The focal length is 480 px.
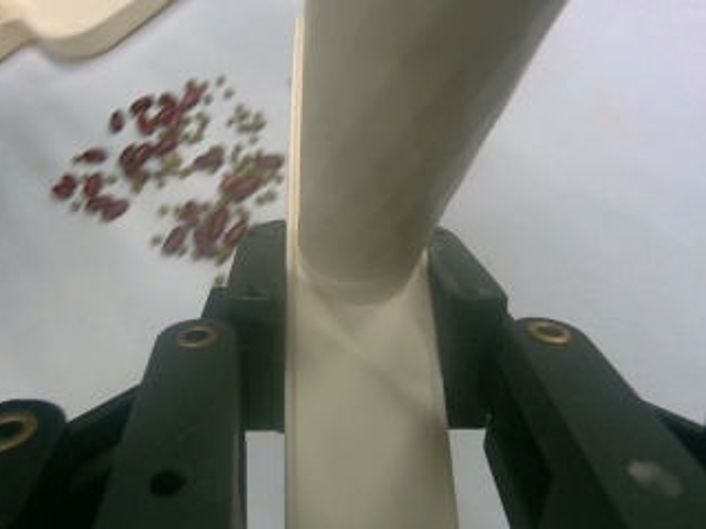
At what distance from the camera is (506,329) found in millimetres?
80

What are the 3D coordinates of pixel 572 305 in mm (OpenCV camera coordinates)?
(83, 16, 191)

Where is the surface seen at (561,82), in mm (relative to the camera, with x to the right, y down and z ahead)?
(103, -91, 248)

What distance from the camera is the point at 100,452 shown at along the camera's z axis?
6.4 centimetres

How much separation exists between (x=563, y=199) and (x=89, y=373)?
218mm

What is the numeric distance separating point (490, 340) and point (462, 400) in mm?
12

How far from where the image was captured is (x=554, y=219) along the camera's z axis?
21.0cm

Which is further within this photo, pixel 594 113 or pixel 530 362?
pixel 594 113

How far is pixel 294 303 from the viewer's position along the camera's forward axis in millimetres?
88

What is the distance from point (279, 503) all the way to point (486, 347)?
0.117m

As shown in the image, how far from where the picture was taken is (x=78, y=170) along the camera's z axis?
0.854 feet

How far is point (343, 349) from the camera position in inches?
3.30

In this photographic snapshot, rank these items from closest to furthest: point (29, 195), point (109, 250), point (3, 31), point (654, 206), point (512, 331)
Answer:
point (512, 331)
point (654, 206)
point (109, 250)
point (29, 195)
point (3, 31)

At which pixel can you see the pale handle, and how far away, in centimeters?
(373, 221), 7.5 centimeters

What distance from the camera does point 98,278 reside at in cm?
22.2

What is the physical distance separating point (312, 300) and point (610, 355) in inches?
5.40

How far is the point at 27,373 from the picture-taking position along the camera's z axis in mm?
201

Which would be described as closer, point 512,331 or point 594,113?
point 512,331
